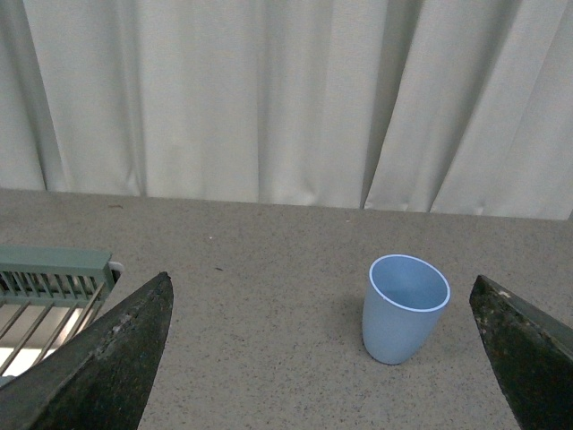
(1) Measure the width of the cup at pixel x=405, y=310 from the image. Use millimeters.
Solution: For the cup at pixel x=405, y=310, the width is 75 millimeters.
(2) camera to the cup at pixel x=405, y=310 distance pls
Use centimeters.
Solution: The cup at pixel x=405, y=310 sits 32.5 centimeters from the camera.
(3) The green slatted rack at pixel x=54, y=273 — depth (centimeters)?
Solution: The depth of the green slatted rack at pixel x=54, y=273 is 49.0 centimeters.
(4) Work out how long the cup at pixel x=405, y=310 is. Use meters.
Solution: Based on the photo, the length of the cup at pixel x=405, y=310 is estimated at 0.117 meters.
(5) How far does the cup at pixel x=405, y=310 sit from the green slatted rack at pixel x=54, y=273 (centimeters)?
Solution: The distance of the green slatted rack at pixel x=54, y=273 from the cup at pixel x=405, y=310 is about 46.0 centimeters.
